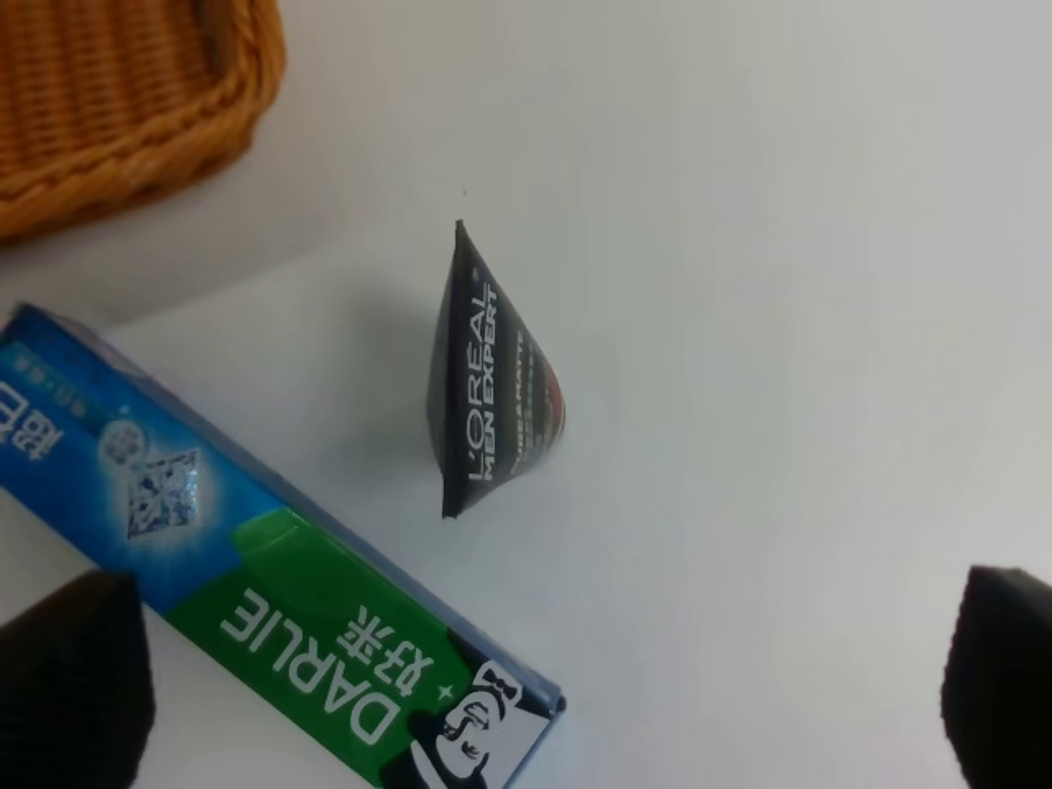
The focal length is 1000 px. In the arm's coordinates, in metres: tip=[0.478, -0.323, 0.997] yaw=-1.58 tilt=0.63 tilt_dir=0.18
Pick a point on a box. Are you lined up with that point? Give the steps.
Box: pixel (281, 632)
Where the gripper would land, going straight down: (604, 626)
Error right in the picture ~ -0.107 m
Error up in the picture ~ -0.002 m
Picture right, in the arm's axes = (cos(yaw), sin(yaw)) = (cos(-1.58), sin(-1.58)) = (-0.009, -1.000)
Picture up, in the arm's axes = (-sin(yaw), cos(yaw)) = (1.000, -0.009)
Move = error right * picture right + error up * picture up = -0.107 * (-0.009, -1.000) + (-0.002) * (1.000, -0.009) = (-0.001, 0.107) m
Target = tip + move = (0.478, -0.323) + (-0.001, 0.107) = (0.477, -0.216) m
Distance to move = sqrt((-0.001)**2 + 0.107**2) = 0.107 m
Lined up (within 0.02 m)? 0.107 >= 0.02, so no
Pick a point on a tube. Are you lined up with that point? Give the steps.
Tube: pixel (490, 387)
Where the gripper would land, going straight down: (604, 626)
Error right in the picture ~ -0.029 m
Error up in the picture ~ 0.065 m
Picture right, in the arm's axes = (cos(yaw), sin(yaw)) = (cos(-1.58), sin(-1.58)) = (-0.009, -1.000)
Picture up, in the arm's axes = (-sin(yaw), cos(yaw)) = (1.000, -0.009)
Move = error right * picture right + error up * picture up = -0.029 * (-0.009, -1.000) + 0.065 * (1.000, -0.009) = (0.065, 0.028) m
Target = tip + move = (0.478, -0.323) + (0.065, 0.028) = (0.543, -0.295) m
Distance to move = sqrt(0.065**2 + 0.028**2) = 0.071 m
Lined up (within 0.02 m)? 0.071 >= 0.02, so no
